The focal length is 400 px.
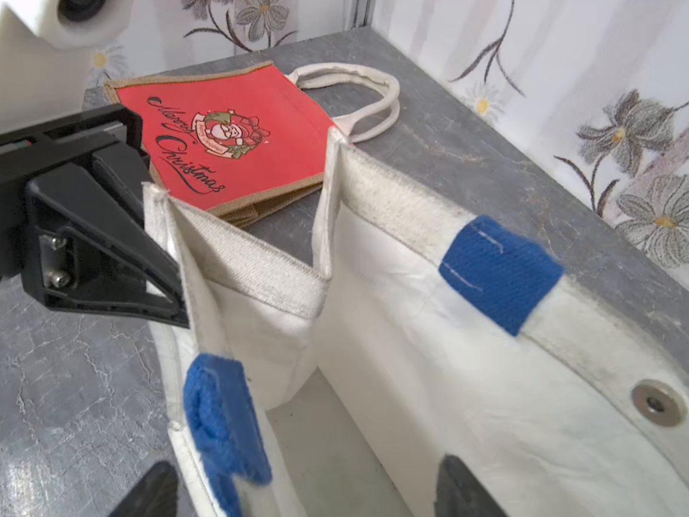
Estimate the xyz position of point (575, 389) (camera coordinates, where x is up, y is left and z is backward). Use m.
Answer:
(-0.047, -0.087, -0.165)

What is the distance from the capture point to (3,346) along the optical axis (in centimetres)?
33.0

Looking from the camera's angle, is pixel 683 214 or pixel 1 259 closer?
pixel 1 259

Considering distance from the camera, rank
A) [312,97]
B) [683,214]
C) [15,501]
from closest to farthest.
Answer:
1. [15,501]
2. [683,214]
3. [312,97]

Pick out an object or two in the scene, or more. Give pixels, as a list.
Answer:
- blue handle [222, 405]

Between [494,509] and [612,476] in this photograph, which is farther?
[612,476]

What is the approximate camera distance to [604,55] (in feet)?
1.700

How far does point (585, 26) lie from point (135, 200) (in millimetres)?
575

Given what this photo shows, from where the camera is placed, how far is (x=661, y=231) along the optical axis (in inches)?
21.00

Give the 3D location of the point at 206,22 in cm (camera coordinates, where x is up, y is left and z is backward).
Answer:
(36.8, 23.3, -65.0)

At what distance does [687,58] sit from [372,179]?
1.520 feet

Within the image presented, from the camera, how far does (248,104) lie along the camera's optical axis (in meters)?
0.550

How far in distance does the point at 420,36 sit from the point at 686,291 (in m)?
0.514

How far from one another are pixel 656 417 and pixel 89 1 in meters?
0.221

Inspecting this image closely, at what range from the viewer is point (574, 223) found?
0.540 metres

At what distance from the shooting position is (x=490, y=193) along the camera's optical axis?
0.548 meters

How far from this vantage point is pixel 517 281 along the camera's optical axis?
154mm

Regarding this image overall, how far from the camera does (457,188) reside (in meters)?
0.546
